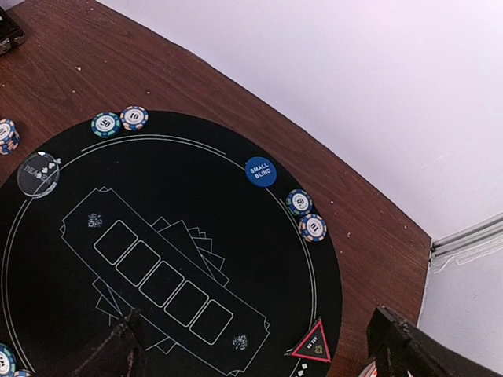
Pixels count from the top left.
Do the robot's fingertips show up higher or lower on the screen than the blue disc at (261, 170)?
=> lower
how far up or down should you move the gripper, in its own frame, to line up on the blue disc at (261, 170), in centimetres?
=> 4.7 cm down
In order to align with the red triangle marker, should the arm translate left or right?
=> right
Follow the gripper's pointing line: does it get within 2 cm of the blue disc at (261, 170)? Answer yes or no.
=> no
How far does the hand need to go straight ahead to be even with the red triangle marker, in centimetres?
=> 12.1 cm
